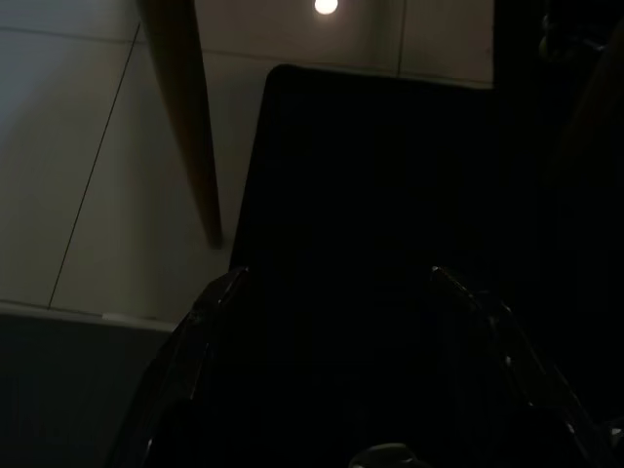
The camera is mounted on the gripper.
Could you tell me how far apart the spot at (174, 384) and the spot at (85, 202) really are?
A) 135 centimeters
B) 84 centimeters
B
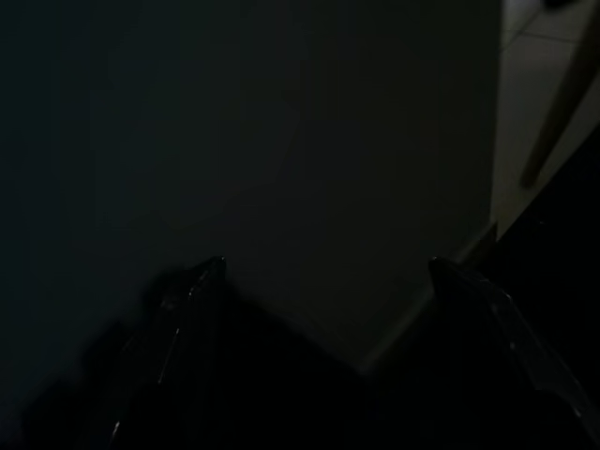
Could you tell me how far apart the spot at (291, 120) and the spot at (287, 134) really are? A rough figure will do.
1 centimeter.
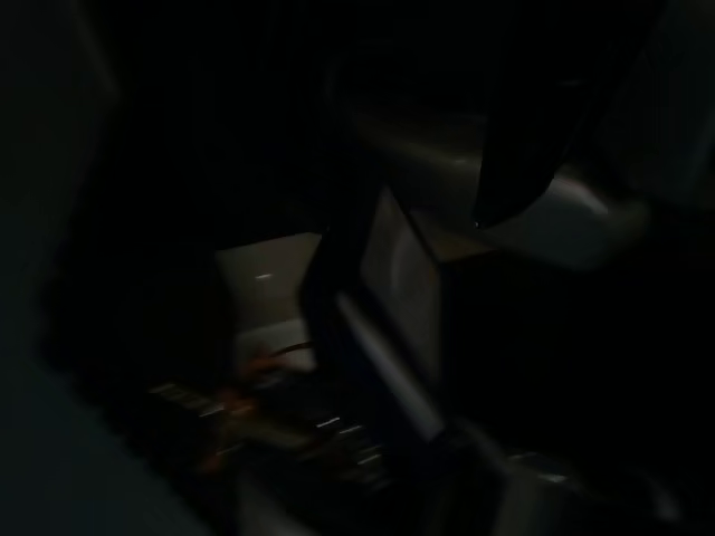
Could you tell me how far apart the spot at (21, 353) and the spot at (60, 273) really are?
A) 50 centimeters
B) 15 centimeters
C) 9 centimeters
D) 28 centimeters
C
